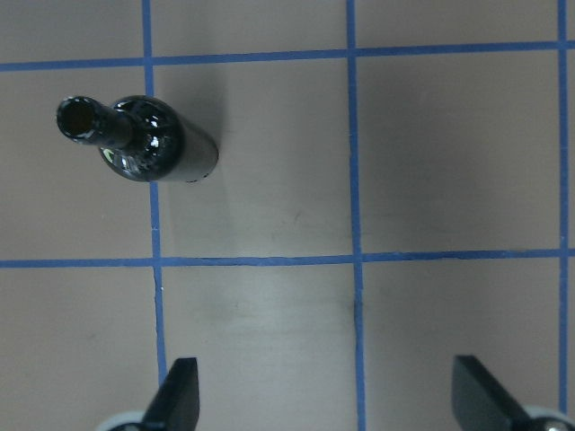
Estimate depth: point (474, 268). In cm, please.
49.1 centimetres
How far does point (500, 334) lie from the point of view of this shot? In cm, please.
49.4 centimetres
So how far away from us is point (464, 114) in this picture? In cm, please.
48.2 centimetres
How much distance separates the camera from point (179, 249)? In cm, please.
50.2 centimetres
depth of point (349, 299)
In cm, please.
49.8 centimetres
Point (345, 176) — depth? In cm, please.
49.1 centimetres
